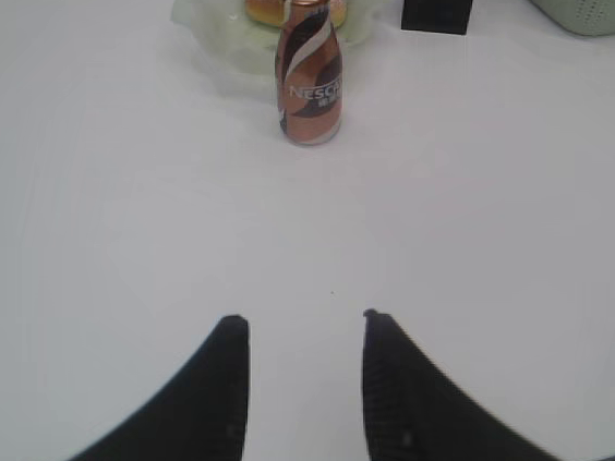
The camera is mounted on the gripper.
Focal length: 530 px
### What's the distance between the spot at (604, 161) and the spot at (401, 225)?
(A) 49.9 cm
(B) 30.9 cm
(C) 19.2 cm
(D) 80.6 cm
C

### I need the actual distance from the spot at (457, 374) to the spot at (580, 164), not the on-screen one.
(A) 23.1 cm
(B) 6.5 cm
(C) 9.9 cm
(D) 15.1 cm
A

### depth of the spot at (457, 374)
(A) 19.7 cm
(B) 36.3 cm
B

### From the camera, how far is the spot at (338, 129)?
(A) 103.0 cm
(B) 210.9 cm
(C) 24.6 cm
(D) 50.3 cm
D

